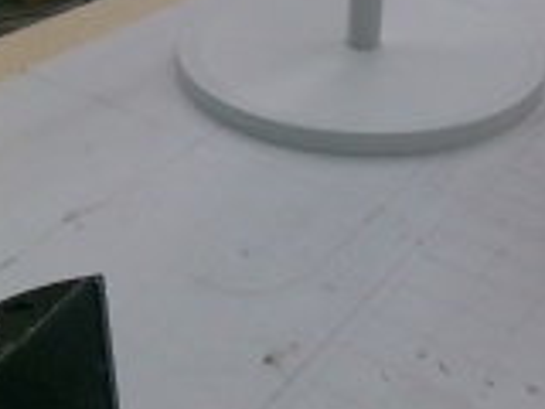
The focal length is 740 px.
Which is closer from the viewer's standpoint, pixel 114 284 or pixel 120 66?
pixel 114 284

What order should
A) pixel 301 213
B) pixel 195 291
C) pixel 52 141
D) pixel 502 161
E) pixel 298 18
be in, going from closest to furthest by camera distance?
pixel 195 291 → pixel 301 213 → pixel 502 161 → pixel 52 141 → pixel 298 18

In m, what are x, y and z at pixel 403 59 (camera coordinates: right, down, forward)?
(0.075, -0.081, 0.420)

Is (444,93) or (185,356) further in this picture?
(444,93)

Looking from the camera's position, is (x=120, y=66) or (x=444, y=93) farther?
(x=120, y=66)

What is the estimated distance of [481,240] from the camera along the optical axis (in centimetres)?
30.4

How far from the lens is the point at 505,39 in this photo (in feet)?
1.448

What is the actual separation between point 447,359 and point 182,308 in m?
0.099

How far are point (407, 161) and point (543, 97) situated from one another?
10.9 centimetres

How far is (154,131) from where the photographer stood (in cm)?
38.3

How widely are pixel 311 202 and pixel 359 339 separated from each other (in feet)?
0.282

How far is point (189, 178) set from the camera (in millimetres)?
348

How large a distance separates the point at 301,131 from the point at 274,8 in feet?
0.496

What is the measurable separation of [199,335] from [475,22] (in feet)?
0.965

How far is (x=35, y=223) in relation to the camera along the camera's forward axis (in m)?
0.324

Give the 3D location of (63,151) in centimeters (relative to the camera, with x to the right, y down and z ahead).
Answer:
(-9.7, -2.4, 36.9)

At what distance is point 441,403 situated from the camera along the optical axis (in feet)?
0.769

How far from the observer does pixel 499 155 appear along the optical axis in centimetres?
35.8

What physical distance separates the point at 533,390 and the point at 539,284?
0.056m

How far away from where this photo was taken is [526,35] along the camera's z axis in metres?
0.444

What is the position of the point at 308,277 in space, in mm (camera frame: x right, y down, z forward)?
(15, 29, 289)

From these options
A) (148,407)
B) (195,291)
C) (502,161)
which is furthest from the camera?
(502,161)

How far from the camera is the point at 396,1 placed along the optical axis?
1.602 feet
